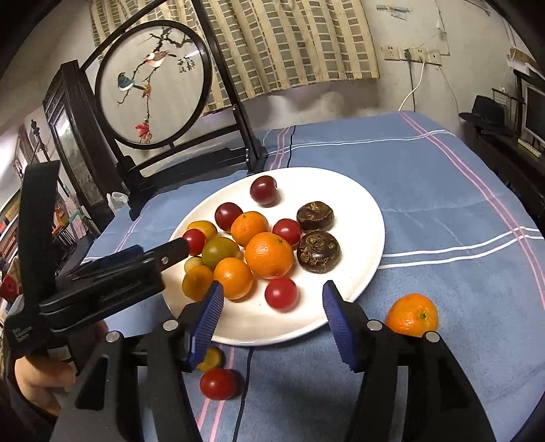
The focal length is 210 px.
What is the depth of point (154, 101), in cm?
32.0
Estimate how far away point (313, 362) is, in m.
0.140
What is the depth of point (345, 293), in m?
0.156
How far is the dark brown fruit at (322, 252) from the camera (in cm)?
20.0
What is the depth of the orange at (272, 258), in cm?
19.3
